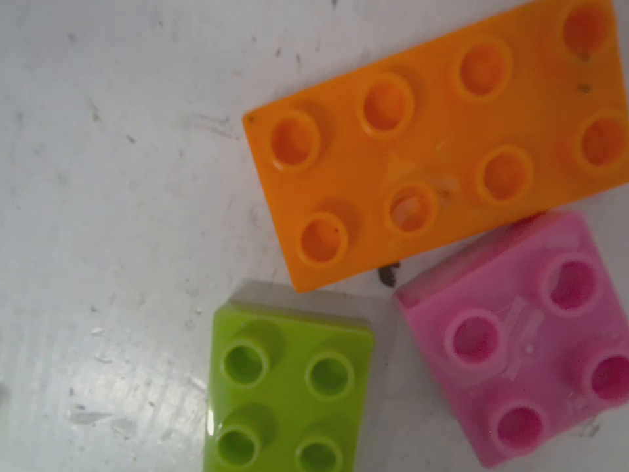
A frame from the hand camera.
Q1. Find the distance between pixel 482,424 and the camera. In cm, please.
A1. I'd estimate 8.3cm.

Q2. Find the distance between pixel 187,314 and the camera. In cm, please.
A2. I'd estimate 8.8cm.

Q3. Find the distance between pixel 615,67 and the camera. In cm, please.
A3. I'd estimate 8.3cm.

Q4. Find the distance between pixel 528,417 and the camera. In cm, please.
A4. I'd estimate 8.4cm.

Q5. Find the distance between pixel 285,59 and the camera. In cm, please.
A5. I'd estimate 8.7cm.

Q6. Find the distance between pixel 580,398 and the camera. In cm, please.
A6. I'd estimate 8.3cm.

